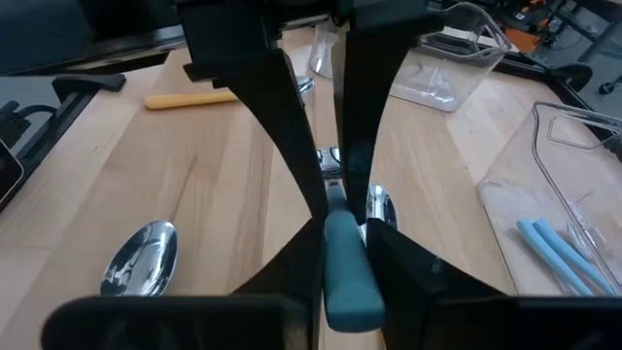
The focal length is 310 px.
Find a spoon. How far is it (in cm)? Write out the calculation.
Pixel: (141, 266)
Endpoints: (113, 258), (176, 258)
Size in pixels = 176 - 113 = 63 px
Physical size ≈ 4.0 cm
Depth = focal length · physical size / size in pixels = 310 · 4.0 / 63 = 19.7 cm
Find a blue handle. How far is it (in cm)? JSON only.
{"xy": [353, 297], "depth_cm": 7.6}
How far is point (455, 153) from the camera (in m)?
0.387
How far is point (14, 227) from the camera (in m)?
0.210
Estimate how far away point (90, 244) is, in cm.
21.4
